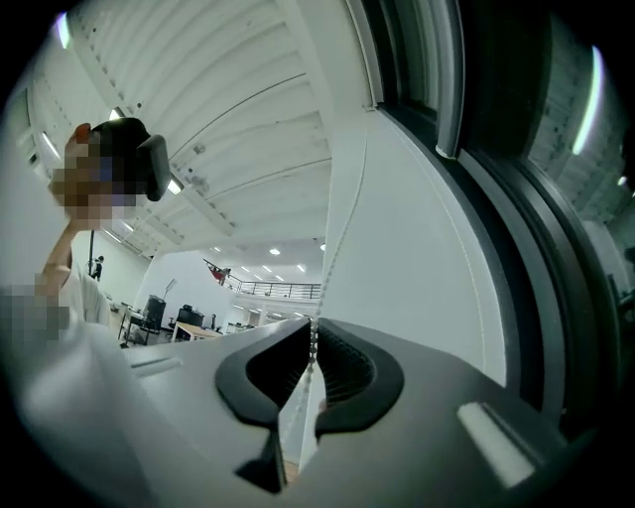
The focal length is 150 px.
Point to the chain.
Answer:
(315,341)

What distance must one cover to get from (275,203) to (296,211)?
26.0cm

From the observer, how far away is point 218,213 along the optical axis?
1.880 meters

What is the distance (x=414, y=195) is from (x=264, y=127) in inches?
49.20

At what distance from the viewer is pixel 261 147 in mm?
1096

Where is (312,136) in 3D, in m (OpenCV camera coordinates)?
(-0.040, -0.855, 0.998)

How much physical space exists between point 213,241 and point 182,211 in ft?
2.438

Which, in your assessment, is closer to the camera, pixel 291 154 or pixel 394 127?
pixel 394 127

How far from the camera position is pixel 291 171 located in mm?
1287

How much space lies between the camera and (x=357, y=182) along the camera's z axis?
29.9 cm

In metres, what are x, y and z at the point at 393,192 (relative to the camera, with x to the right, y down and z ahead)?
(0.141, -0.101, 0.252)

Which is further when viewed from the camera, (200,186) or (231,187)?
(231,187)

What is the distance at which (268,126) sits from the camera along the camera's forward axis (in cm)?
94.0

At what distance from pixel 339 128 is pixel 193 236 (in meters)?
3.070

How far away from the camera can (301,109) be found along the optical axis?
82.2cm

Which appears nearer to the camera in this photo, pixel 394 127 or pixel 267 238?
pixel 394 127

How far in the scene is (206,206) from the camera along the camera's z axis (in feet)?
5.590

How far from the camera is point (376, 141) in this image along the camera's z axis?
369 mm
